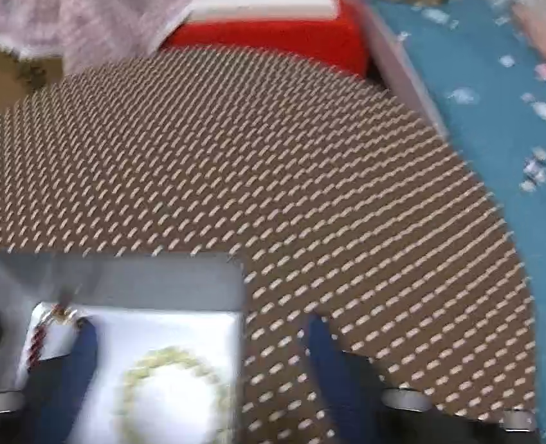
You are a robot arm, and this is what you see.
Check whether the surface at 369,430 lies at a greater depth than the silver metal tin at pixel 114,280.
no
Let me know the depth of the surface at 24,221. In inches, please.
10.8 inches
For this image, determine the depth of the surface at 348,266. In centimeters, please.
25.8 centimeters
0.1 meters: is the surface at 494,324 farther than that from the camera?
yes
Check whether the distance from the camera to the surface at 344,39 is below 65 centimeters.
no
